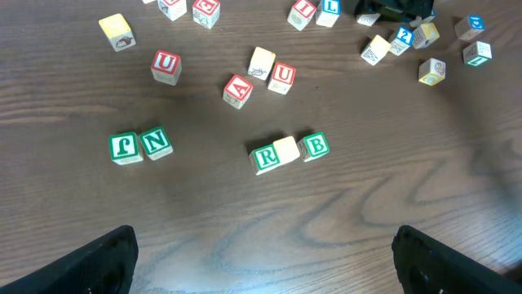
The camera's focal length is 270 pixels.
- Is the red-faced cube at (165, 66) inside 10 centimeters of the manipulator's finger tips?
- no
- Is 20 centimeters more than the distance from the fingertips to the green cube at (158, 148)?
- no
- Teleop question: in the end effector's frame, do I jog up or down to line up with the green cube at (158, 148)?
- down
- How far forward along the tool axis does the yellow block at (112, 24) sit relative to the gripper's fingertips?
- ~30.5 centimeters
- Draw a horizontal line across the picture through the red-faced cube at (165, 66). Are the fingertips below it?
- yes
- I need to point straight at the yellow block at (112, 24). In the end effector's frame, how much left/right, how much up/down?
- left 19.5 centimeters / up 6.6 centimeters
